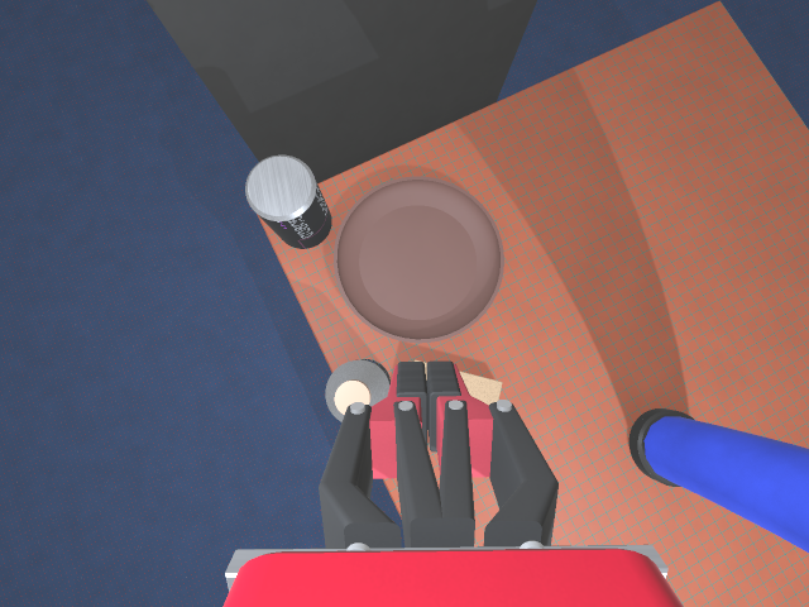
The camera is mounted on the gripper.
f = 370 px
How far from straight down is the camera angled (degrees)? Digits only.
8

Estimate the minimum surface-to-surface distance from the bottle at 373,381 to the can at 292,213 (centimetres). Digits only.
16

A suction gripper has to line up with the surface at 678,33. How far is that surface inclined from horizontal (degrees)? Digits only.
0

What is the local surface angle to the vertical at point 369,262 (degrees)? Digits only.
90

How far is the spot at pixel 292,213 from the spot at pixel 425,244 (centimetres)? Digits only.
18

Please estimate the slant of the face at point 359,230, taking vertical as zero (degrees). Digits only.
63

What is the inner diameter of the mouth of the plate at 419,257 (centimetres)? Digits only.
21

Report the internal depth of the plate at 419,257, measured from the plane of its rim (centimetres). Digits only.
2

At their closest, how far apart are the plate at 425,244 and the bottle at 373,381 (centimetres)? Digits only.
3

